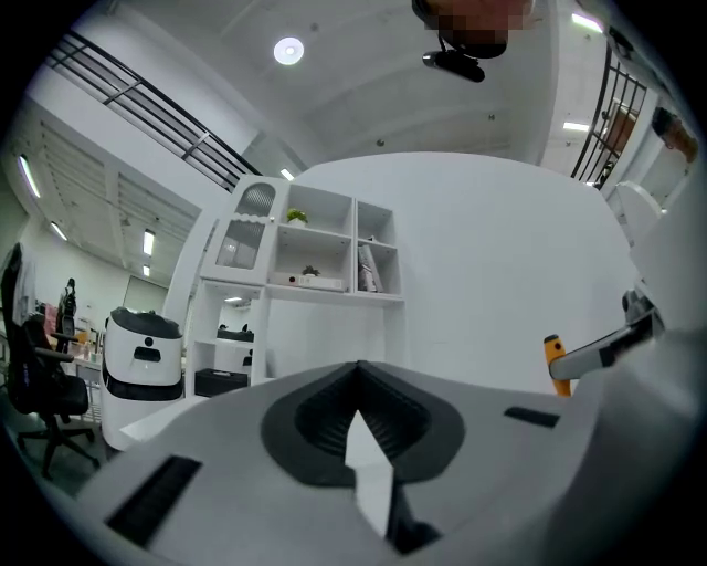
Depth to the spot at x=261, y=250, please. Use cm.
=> approx. 64.8cm
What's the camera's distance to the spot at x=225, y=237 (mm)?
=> approx. 612mm
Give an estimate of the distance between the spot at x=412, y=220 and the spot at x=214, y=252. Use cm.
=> approx. 127.6cm
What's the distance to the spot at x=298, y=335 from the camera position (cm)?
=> approx. 131.1cm
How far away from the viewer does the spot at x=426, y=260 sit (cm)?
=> approx. 108.1cm
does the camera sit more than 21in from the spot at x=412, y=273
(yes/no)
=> yes
